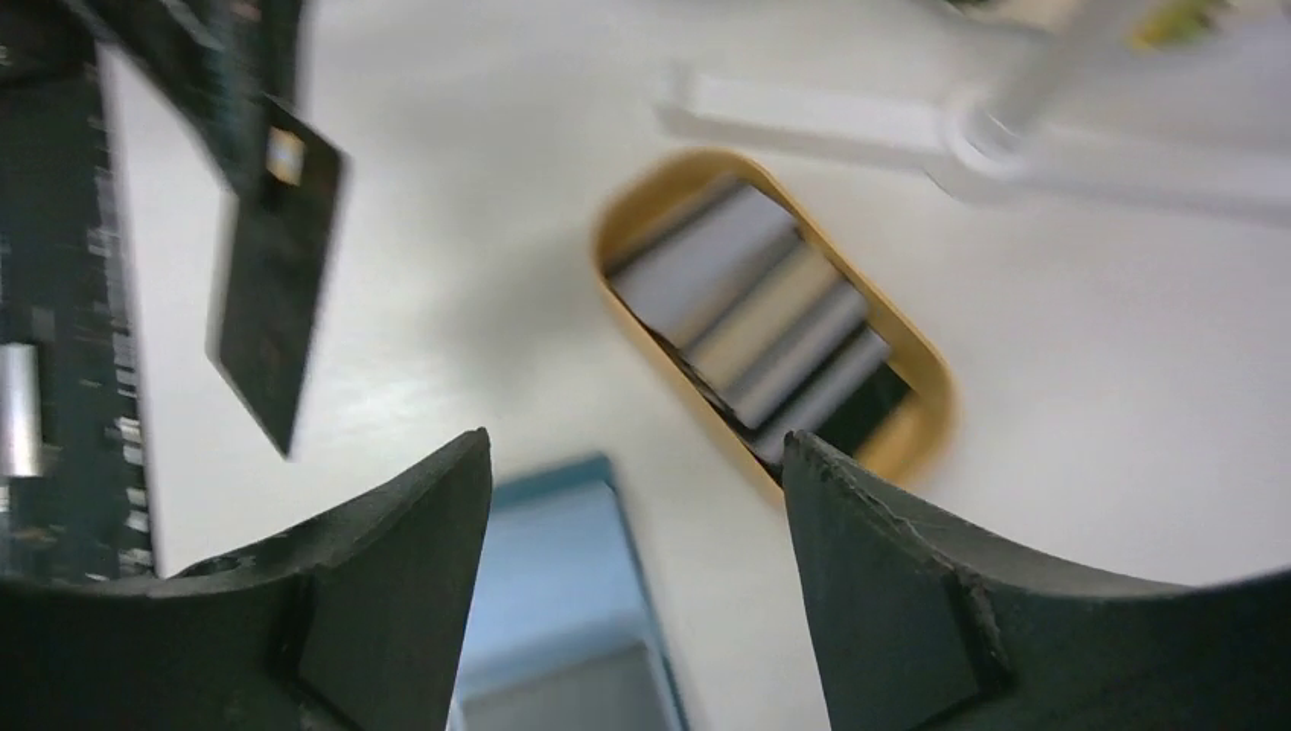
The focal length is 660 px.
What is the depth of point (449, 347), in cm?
34.1
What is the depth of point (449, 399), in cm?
33.4
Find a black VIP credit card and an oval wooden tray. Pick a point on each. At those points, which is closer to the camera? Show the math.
Black VIP credit card: at (280, 247), depth: about 16.2 cm
Oval wooden tray: at (908, 440), depth: about 32.0 cm
Depths: 16.2 < 32.0
Answer: black VIP credit card
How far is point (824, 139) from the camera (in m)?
0.361
